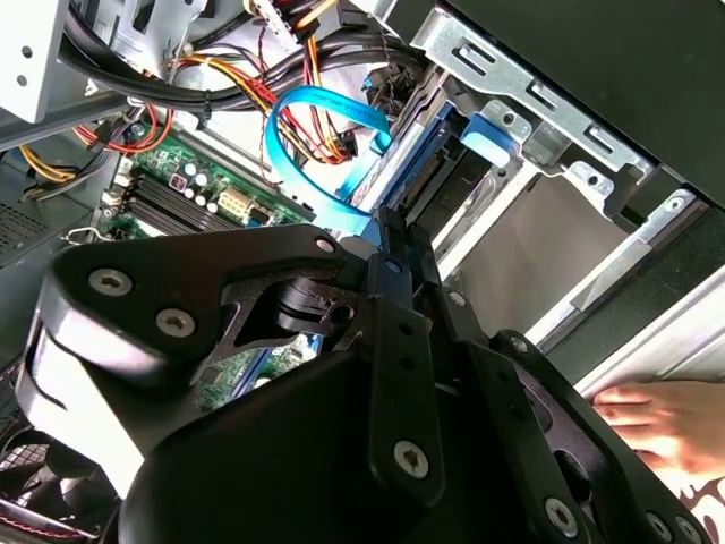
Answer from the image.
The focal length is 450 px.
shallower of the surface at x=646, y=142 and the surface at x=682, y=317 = surface at x=646, y=142
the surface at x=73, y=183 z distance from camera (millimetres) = 316
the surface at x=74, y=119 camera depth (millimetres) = 229
